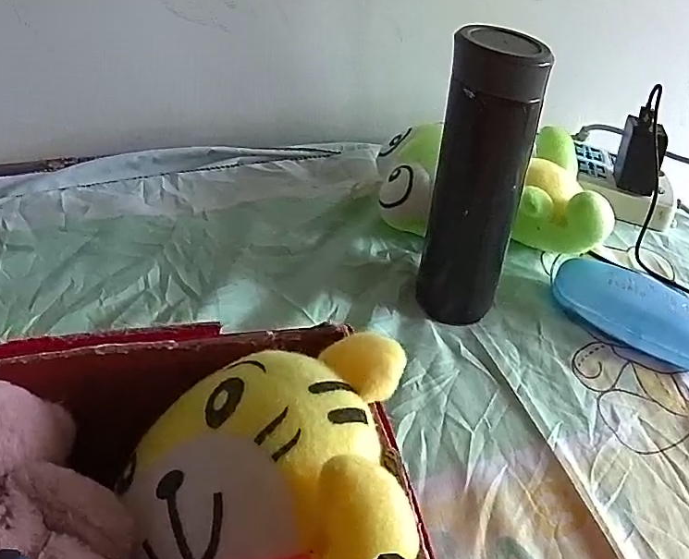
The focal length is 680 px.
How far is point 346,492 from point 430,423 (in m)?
0.24

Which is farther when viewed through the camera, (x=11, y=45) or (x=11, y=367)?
(x=11, y=45)

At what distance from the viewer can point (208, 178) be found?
0.61 meters

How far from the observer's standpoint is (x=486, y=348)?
494mm

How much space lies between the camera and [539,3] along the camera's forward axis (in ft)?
2.14

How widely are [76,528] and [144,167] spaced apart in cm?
45.7

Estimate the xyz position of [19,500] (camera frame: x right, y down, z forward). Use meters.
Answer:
(-0.111, 0.075, 0.211)

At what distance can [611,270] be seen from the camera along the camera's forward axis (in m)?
0.53

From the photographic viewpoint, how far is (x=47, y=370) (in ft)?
0.84

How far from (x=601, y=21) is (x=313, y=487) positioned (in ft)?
2.12

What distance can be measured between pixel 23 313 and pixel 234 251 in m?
0.17

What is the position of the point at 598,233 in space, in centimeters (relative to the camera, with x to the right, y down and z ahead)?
(21.1, -4.3, 54.4)

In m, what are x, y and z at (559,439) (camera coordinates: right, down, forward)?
(0.145, 0.100, 0.437)

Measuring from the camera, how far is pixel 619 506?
399 millimetres

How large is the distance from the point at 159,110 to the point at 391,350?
0.47m

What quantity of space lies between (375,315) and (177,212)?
19.7cm

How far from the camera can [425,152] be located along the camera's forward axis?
0.56m

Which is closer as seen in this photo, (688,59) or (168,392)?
(168,392)

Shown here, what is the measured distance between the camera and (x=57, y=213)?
553mm

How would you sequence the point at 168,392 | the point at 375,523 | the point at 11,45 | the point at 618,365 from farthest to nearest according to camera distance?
the point at 11,45 → the point at 618,365 → the point at 168,392 → the point at 375,523

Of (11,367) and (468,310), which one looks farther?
(468,310)

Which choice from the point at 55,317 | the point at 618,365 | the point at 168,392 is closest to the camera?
the point at 168,392

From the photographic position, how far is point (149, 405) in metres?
0.28
